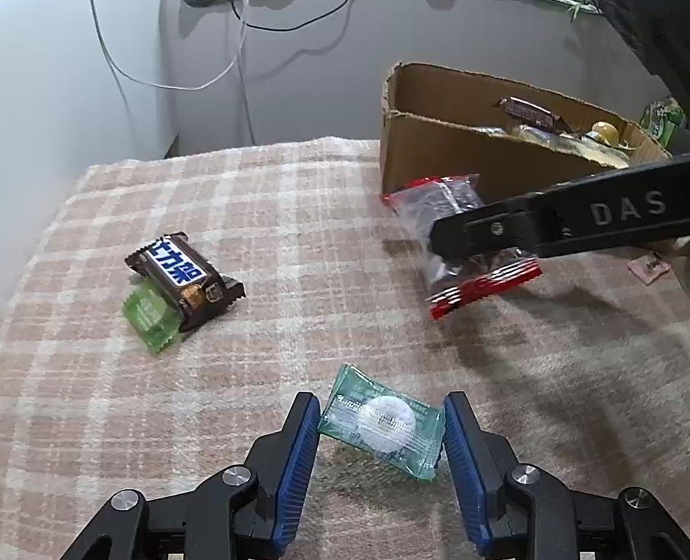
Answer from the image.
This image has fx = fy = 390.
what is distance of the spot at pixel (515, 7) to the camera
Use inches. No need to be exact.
Its depth is about 22 in.
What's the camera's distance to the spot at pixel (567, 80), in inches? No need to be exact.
Somewhere near 27 in.
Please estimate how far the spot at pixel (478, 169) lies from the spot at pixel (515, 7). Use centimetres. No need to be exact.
I'd say 62 cm.
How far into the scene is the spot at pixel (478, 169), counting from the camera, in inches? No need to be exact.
Looks like 9 in.
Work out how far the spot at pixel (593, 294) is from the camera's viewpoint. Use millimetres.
Around 206 mm.
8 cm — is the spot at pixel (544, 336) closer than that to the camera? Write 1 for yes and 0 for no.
0
